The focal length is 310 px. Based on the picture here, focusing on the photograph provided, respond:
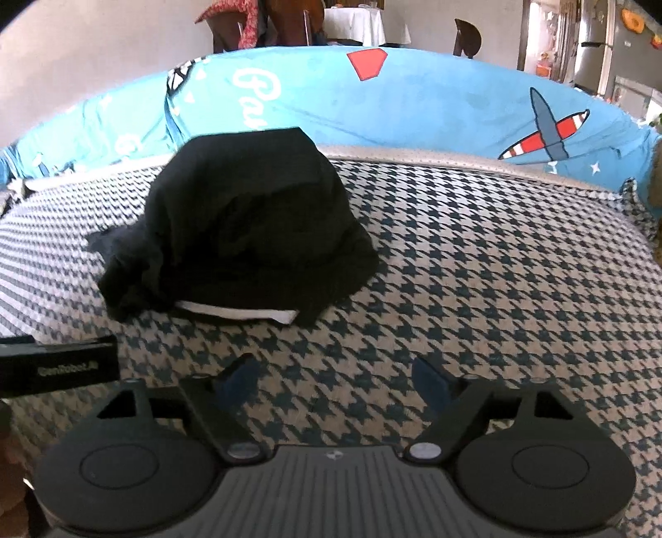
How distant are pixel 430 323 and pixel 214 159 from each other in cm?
19.4

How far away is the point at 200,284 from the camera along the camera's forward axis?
21.4 centimetres

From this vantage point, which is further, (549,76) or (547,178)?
(549,76)

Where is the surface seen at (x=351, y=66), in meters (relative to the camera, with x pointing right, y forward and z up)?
(0.027, 0.366, 0.322)

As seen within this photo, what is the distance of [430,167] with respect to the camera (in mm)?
399

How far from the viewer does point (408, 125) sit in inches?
15.66

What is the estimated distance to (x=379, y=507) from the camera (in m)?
0.04

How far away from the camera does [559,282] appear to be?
0.790ft

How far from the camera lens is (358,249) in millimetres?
251

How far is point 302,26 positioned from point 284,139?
4.474 feet

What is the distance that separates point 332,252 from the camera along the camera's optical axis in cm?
22.9

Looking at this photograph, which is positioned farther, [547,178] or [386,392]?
[547,178]

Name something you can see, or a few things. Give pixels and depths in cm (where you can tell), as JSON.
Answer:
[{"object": "blue cartoon-print sheet", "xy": [414, 99], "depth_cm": 37.7}, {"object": "white-covered table", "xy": [355, 25], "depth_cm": 127.8}, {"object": "refrigerator", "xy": [600, 54]}, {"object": "airplane", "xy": [546, 128], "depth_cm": 35.1}]

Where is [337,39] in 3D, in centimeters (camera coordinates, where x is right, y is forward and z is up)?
(2.4, 131.5, 138.8)

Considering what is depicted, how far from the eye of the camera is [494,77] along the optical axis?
0.34m

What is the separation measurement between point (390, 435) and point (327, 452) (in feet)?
0.43

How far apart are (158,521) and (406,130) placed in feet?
1.56

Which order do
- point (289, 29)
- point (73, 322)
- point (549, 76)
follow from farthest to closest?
point (549, 76), point (289, 29), point (73, 322)
